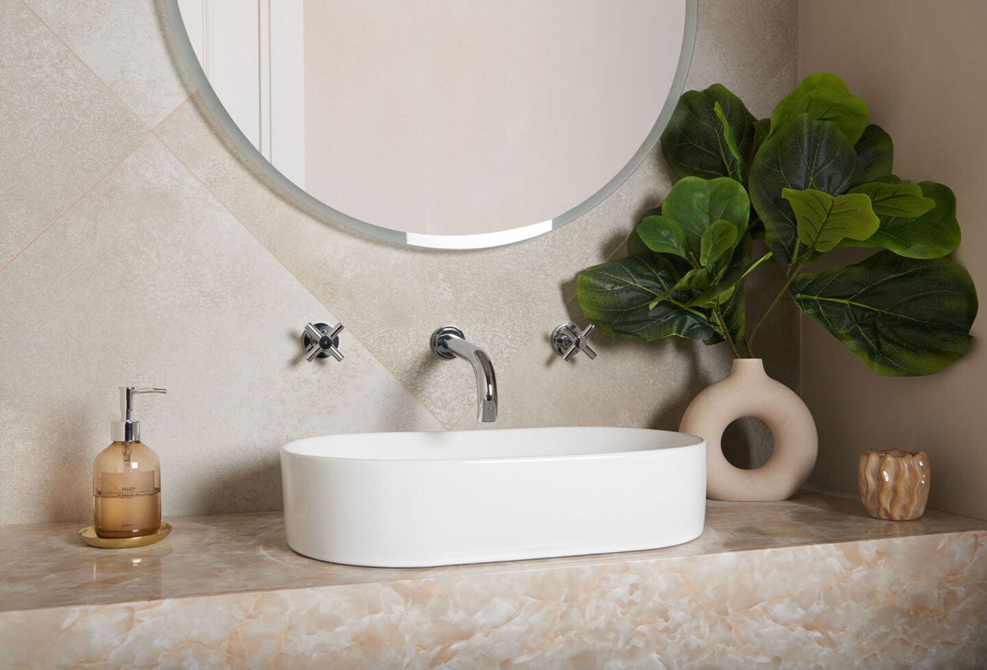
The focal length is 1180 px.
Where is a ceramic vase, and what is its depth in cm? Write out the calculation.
Position in the image: (774, 416)
Edge pixels: (733, 361), (783, 499)
Size in the image = sqrt((783 - 733)^2 + (499 - 361)^2) = 147 px
True size: about 22.0 cm
Depth = focal length * true size / size in the image = 1180 * 22.0 / 147 = 176.6 cm
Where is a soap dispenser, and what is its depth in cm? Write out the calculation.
Position in the image: (127, 479)
Edge pixels: (125, 536), (130, 386)
Size in the image = sqrt((130 - 125)^2 + (536 - 386)^2) = 150 px
True size: about 19.3 cm
Depth = focal length * true size / size in the image = 1180 * 19.3 / 150 = 151.8 cm
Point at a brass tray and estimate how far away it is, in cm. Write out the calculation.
Position in the image: (123, 542)
Edge pixels: (80, 539), (167, 536)
Size in the image = sqrt((167 - 80)^2 + (539 - 536)^2) = 87 px
True size: about 11.1 cm
Depth = focal length * true size / size in the image = 1180 * 11.1 / 87 = 150.6 cm
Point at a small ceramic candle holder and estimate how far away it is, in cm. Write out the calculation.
Position in the image: (894, 484)
Edge pixels: (865, 451), (922, 513)
Size in the image = sqrt((922 - 865)^2 + (513 - 451)^2) = 84 px
True size: about 11.4 cm
Depth = focal length * true size / size in the image = 1180 * 11.4 / 84 = 160.1 cm
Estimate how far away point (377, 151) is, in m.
1.76
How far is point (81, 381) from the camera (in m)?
1.65
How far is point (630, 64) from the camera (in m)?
1.89
